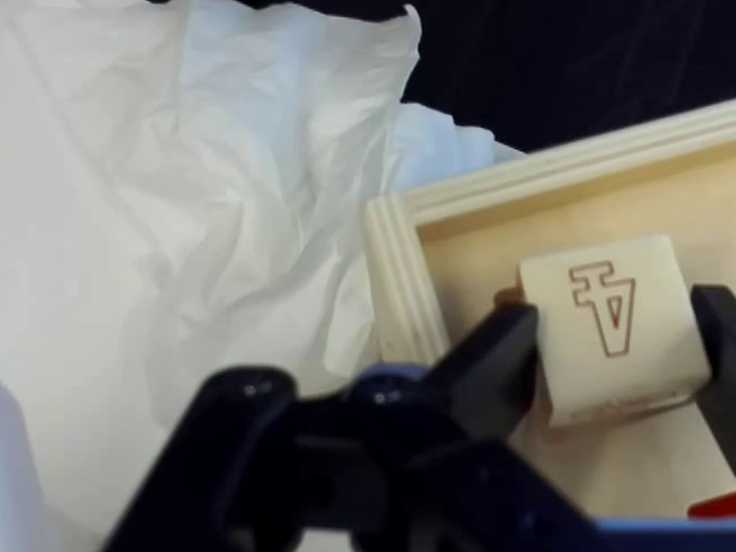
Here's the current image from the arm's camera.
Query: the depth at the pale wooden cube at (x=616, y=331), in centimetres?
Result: 15.7 centimetres.
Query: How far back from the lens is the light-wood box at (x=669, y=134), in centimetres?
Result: 18.0 centimetres.
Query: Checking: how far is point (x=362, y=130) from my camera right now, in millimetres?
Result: 311 millimetres.
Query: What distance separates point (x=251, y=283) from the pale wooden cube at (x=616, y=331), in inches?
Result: 6.3 inches.
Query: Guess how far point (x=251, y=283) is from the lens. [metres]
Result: 0.292 metres.
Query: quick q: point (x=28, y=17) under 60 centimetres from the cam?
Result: Yes.
